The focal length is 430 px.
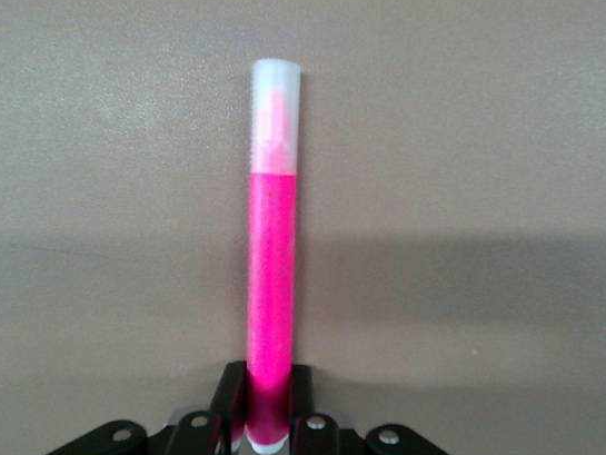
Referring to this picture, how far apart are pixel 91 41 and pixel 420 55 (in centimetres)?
11.3

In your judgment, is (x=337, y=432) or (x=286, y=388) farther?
(x=286, y=388)

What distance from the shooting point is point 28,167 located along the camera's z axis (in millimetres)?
154

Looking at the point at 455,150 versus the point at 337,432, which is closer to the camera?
the point at 337,432

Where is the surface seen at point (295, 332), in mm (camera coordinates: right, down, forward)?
(-3, 37, 153)

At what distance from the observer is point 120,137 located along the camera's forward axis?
151 millimetres

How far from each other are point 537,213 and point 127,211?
14.3 cm

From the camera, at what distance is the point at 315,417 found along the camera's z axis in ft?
0.386

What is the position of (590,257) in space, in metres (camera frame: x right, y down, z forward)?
(0.098, 0.010, 0.146)

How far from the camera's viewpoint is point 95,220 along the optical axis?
155 mm

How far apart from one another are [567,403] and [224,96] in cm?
16.1

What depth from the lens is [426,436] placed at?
15.4 cm

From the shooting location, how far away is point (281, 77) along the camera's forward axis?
0.442 feet

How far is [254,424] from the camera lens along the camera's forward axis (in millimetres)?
144

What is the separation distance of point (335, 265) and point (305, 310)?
2.0 cm

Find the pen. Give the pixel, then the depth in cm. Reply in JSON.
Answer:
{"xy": [272, 267], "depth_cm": 13.9}

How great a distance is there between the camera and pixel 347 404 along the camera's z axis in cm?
15.5
